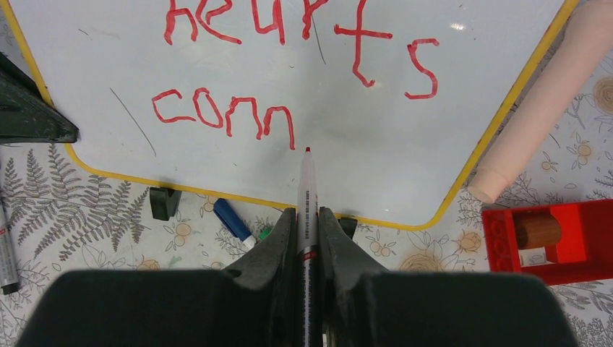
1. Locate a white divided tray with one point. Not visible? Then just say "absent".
absent
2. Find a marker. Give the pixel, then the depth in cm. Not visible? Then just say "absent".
<306, 188>, 14.0 centimetres
